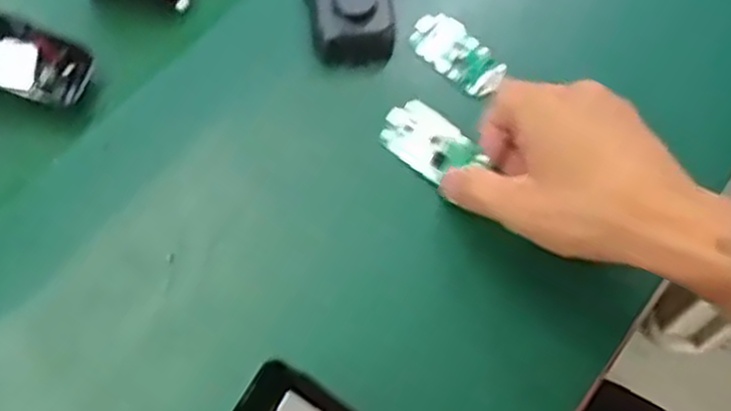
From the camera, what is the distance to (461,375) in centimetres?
43.0

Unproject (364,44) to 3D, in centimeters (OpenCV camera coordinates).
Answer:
(-0.1, -9.5, 46.2)

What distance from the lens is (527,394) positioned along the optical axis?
42.3 cm

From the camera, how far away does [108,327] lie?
1.276 ft

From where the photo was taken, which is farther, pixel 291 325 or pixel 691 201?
pixel 291 325

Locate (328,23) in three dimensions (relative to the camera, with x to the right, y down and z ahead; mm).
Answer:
(-22, -106, 458)

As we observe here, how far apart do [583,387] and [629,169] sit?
0.125m

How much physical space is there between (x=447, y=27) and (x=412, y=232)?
13.6 cm

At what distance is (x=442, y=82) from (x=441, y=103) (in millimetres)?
13

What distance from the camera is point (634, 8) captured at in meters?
0.543

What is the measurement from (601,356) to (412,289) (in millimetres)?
105

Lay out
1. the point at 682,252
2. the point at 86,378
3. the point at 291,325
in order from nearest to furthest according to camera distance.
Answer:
the point at 682,252 → the point at 86,378 → the point at 291,325

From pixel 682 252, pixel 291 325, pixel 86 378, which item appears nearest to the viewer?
pixel 682 252

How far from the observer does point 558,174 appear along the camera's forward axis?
368mm

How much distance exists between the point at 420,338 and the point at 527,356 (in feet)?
0.191

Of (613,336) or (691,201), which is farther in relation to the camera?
(613,336)

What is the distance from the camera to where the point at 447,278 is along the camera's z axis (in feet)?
1.422

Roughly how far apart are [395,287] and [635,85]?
237 millimetres

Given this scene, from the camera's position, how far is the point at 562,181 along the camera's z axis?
0.365 meters

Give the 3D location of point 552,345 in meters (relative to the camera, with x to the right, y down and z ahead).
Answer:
(0.100, 0.076, 0.423)

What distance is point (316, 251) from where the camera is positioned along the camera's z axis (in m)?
0.433

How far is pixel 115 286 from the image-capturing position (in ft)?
1.298
